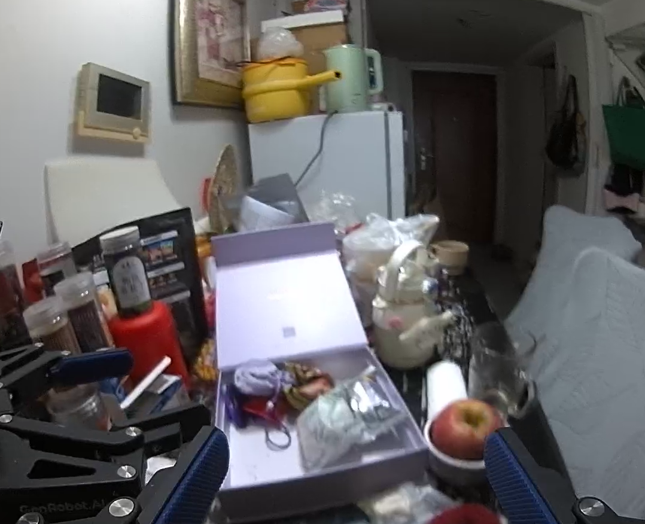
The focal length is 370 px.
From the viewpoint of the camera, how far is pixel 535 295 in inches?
36.09

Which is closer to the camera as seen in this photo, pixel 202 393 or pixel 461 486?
pixel 461 486

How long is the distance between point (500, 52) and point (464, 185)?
1526 millimetres

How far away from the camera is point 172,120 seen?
889 millimetres

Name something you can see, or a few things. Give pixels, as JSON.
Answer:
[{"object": "crumpled clear packet", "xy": [399, 502]}, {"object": "lavender gift box", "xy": [268, 472]}]

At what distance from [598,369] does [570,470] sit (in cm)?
15.9

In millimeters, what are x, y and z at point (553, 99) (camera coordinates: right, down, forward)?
(1800, -1423, 2370)

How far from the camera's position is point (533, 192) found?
114.93 inches

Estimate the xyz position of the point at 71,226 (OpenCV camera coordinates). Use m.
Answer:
(-0.447, -0.084, 0.547)

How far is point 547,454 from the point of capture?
1.117ft

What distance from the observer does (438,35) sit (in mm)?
2497

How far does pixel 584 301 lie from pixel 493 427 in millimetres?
337

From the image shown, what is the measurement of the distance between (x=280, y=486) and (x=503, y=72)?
4163 mm

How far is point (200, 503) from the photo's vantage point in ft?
0.269

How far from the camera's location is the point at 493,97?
3.357m

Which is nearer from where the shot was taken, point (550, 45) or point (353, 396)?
point (353, 396)

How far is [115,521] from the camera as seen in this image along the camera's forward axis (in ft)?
0.198

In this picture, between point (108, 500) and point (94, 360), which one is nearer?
point (108, 500)
